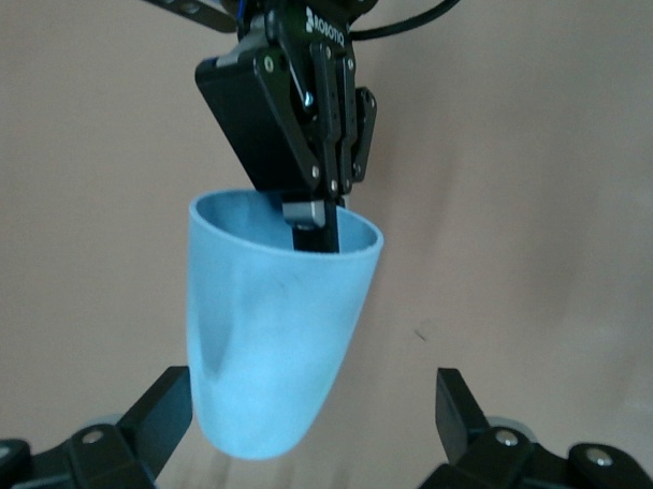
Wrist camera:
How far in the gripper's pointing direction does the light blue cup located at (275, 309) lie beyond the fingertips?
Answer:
About 0.4 in.
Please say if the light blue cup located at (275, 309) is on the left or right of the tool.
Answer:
Hmm, left.
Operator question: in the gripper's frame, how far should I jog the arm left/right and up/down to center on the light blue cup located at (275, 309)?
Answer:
Move 0.6 in to the left and 1.2 in up.
